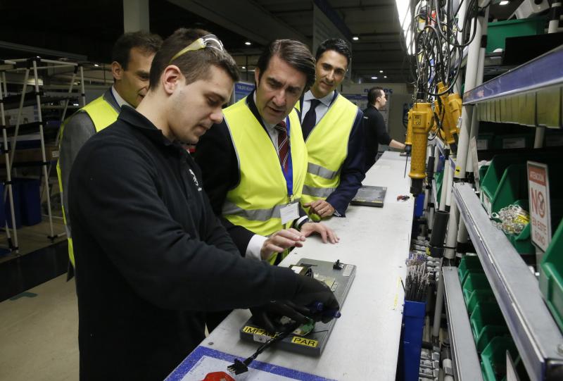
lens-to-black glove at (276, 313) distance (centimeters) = 127.5
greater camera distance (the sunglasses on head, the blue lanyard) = blue lanyard
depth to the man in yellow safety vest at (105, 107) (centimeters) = 199.0
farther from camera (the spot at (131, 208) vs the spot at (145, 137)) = spot at (145, 137)
